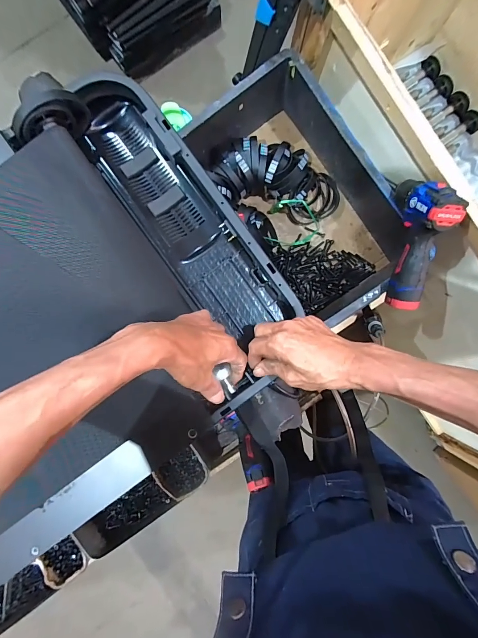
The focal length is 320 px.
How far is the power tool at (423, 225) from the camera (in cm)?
54.4
